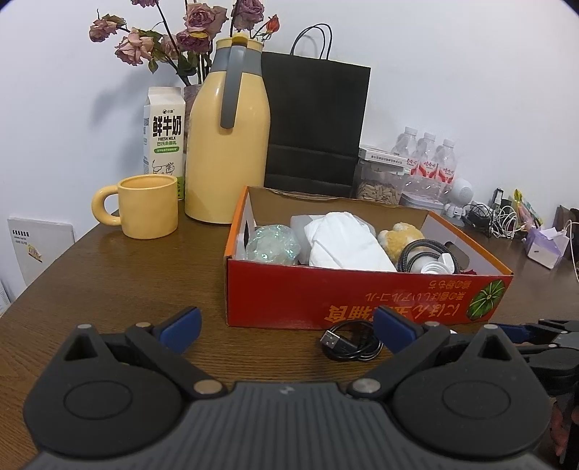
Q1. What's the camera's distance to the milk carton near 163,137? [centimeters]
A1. The milk carton near 163,137 sits about 44.6 cm away.

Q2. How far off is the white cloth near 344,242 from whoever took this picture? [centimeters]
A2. I'd estimate 25.9 cm.

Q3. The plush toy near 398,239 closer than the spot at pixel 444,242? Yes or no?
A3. Yes.

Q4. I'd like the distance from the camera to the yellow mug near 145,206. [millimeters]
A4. It's 335 mm away.

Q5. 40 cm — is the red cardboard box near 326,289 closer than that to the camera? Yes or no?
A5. Yes.

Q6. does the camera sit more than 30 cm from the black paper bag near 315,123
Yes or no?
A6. Yes.

